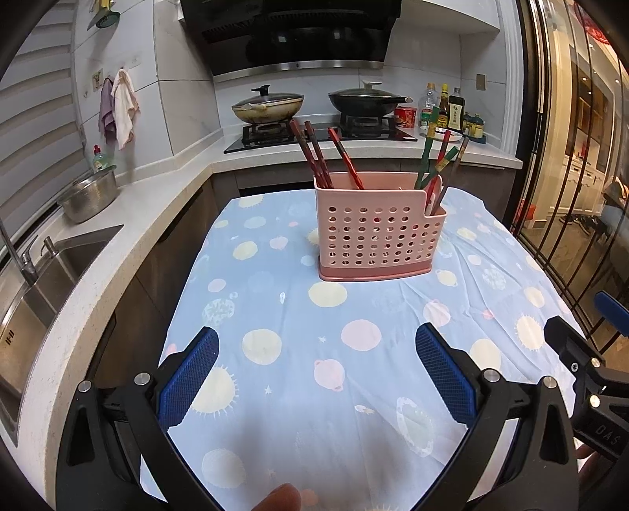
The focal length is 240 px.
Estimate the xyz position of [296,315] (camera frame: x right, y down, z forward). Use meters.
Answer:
(-0.024, 0.080, 0.313)

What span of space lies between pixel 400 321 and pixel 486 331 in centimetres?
13.2

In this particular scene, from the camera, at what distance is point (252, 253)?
1.379 ft

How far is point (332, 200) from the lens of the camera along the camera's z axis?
11.11 inches

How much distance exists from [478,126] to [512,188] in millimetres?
357

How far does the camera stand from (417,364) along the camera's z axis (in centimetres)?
24.5

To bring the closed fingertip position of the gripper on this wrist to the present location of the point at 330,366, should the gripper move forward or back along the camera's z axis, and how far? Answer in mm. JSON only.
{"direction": "forward", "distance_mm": 124}

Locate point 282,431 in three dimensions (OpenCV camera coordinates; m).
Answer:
(-0.034, 0.179, 0.196)

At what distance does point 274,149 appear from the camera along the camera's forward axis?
0.791 metres

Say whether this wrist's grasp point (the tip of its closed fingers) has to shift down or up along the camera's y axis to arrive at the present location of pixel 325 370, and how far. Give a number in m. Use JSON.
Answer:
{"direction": "down", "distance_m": 0.095}

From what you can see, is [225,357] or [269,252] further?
[269,252]

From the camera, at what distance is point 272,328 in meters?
0.300

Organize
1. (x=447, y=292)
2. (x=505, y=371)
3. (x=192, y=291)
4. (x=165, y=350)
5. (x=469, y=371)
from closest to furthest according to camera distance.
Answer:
(x=469, y=371) < (x=505, y=371) < (x=165, y=350) < (x=447, y=292) < (x=192, y=291)

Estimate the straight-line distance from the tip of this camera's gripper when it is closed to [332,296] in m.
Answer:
0.209

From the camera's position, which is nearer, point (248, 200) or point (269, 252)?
point (269, 252)

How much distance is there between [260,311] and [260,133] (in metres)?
0.886

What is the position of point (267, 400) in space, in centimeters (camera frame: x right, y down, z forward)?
(-5.2, 15.7, 22.4)

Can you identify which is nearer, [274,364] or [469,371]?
[469,371]

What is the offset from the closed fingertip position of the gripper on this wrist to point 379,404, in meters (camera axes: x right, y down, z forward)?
(0.068, 0.123, 0.083)

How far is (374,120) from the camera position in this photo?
94.6cm

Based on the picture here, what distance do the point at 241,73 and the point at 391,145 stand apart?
34.25 inches

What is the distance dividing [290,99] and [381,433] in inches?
41.38

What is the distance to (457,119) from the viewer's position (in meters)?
0.911

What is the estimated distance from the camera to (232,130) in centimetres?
118.9

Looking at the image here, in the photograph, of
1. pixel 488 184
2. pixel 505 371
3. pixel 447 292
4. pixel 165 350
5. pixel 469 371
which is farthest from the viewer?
pixel 488 184

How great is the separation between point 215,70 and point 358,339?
134.0 cm

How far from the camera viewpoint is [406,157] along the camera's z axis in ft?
2.537
